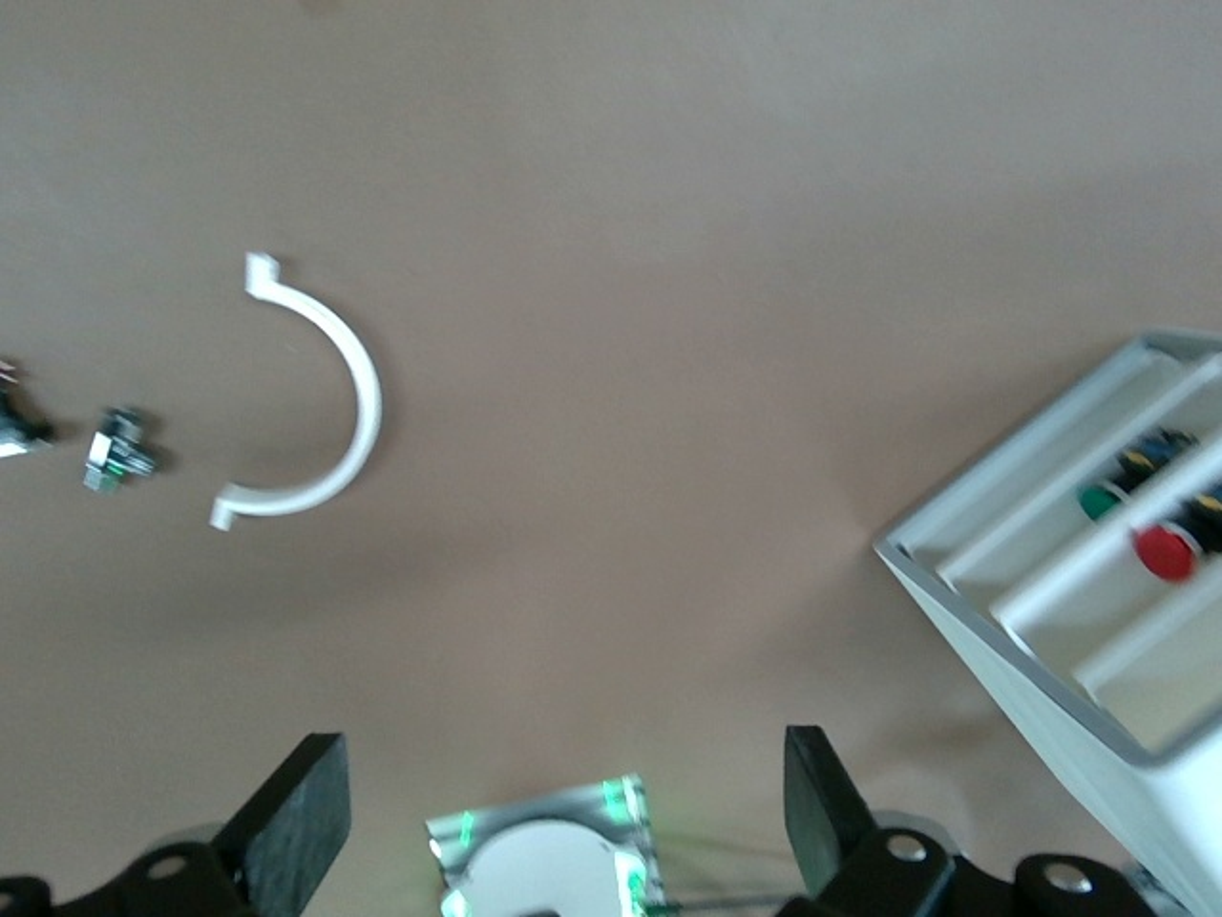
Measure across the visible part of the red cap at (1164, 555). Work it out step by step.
True size ≈ 2.8 cm
Edge pixels: (1150, 570), (1185, 535)
Size in pixels = √((1185 - 1150)² + (570 - 535)²) = 49 px
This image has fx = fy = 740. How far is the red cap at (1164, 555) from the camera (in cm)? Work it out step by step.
Distance from the camera = focal length · true size / size in pixels = 740 · 2.8 / 49 = 42.3 cm
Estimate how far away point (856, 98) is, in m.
0.51
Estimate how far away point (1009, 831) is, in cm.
75.6
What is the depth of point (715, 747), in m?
0.67
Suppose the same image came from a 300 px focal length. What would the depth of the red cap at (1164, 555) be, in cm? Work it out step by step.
Distance from the camera = focal length · true size / size in pixels = 300 · 2.8 / 49 = 17.1 cm
